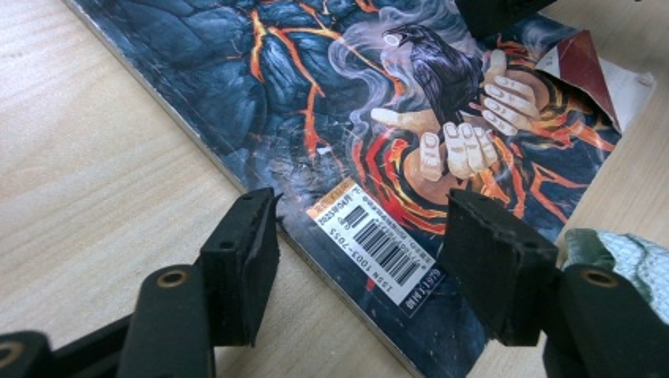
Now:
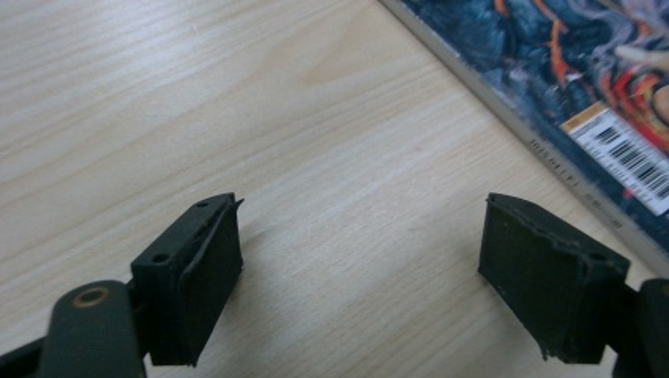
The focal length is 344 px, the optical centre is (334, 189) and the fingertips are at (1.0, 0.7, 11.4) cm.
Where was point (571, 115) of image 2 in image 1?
[319, 198]
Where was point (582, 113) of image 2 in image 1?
[330, 193]
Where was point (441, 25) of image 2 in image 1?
[182, 98]
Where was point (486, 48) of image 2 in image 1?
[232, 123]
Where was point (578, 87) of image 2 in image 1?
[328, 162]
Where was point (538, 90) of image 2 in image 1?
[286, 171]
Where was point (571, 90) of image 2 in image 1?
[321, 167]
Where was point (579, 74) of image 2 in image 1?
[330, 147]
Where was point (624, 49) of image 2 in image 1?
[378, 112]
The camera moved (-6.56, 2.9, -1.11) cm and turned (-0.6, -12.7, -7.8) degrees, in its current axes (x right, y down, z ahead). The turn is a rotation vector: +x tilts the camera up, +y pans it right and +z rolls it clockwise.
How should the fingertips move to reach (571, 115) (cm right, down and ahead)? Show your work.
Match in image 1: (319, 198)
Lens distortion: small
Without the rotation = (319, 198) rotated by (0.6, 12.7, 7.8) degrees = (395, 198)
Disparity in x = 395 - 571 = -176 px
Pixels from centre = 395 - 334 = 61 px
Depth = (focal length * move right - pixels from centre * move ahead) / disparity = (344 * (-6.56) - 61 * (-1.11)) / (-176) = (-2256.64 - (-67.71)) / (-176) = -2188.93 / (-176) = 12.4 cm
Right of the camera ~ 8.7 cm
Down from the camera ~ -2.7 cm
From the fingertips = (right, down, depth) - fingertips = (8.7, -2.7, 12.4) - (1.0, 0.7, 11.4) = (7.7, -3.4, 1.0) cm
Is that point where the fingertips would close? no
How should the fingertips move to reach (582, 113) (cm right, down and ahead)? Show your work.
Match in image 1: (330, 193)
Lens distortion: small
Without the rotation = (330, 193) rotated by (0.6, 12.7, 7.8) degrees = (407, 194)
Disparity in x = 407 - 582 = -175 px
Pixels from centre = 407 - 334 = 73 px
Depth = (focal length * move right - pixels from centre * move ahead) / disparity = (344 * (-6.56) - 73 * (-1.11)) / (-175) = (-2256.64 - (-81.03)) / (-175) = -2175.61 / (-175) = 12.4 cm
Right of the camera = (x - centre x) * depth / focal length = (582 - 334) * 12.4 / 344 = 8.9 cm
Down from the camera = (y - centre y) * depth / focal length = (113 - 189) * 12.4 / 344 = -2.7 cm
From the fingertips = (right, down, depth) - fingertips = (8.9, -2.7, 12.4) - (1.0, 0.7, 11.4) = (7.9, -3.4, 1.0) cm
Is that point where the fingertips would close? no
